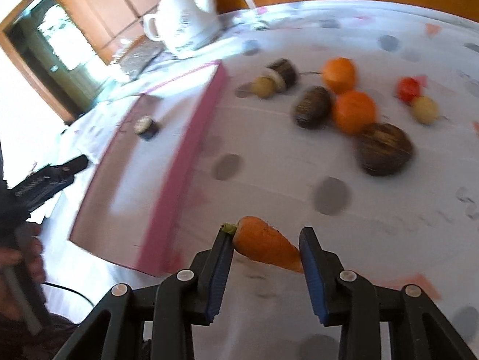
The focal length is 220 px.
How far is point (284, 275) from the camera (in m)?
0.141
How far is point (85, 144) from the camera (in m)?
0.470
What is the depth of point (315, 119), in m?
0.189
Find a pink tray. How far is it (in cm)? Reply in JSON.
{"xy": [183, 151], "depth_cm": 21.3}
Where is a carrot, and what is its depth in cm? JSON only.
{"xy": [267, 244], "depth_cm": 10.8}
